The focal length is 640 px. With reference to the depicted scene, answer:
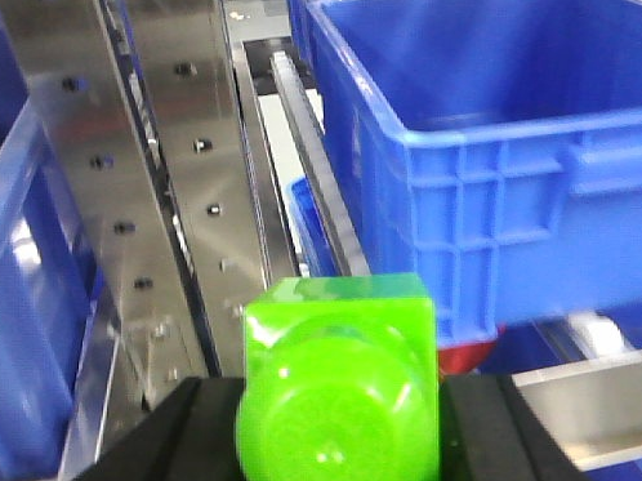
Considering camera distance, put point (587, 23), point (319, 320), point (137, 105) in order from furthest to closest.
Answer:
point (587, 23) → point (137, 105) → point (319, 320)

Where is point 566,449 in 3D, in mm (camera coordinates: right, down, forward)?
(173, 147, 449)

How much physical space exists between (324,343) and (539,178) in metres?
0.344

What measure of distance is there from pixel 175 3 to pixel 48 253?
0.195 metres

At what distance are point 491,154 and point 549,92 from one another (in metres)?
0.477

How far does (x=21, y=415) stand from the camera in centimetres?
37.8

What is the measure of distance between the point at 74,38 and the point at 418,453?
31.4 centimetres

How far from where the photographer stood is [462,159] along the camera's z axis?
38.3 centimetres

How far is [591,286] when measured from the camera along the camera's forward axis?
469 mm

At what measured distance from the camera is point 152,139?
397mm

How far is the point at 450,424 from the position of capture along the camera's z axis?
97 millimetres

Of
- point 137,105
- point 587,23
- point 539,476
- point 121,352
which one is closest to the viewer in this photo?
point 539,476

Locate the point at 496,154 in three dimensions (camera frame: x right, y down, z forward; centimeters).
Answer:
(10.8, -5.3, 38.9)

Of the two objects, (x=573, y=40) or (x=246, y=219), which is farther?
(x=573, y=40)

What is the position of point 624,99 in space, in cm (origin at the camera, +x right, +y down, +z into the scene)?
(31.9, -14.8, 66.6)

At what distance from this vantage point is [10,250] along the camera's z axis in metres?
0.353

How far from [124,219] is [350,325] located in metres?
0.336

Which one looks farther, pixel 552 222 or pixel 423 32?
pixel 423 32

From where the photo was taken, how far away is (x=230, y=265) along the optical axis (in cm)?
44.7

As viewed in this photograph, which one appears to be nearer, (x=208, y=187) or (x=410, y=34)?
(x=208, y=187)

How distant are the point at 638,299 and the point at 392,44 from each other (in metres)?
0.410

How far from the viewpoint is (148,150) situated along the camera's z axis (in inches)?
15.62

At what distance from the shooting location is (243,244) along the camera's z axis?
441 millimetres
